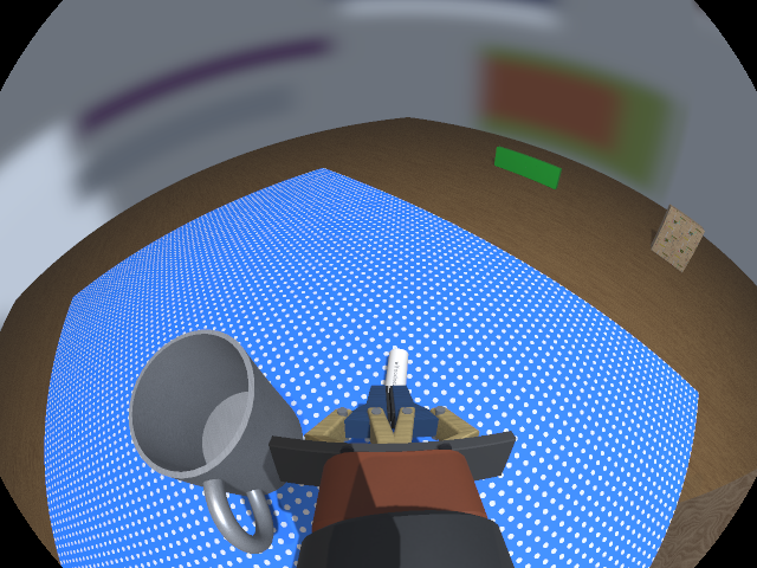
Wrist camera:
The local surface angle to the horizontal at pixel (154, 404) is 90 degrees.
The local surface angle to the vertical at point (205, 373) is 0 degrees.
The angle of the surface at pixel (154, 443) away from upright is 0 degrees.
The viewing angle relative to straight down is 47 degrees.
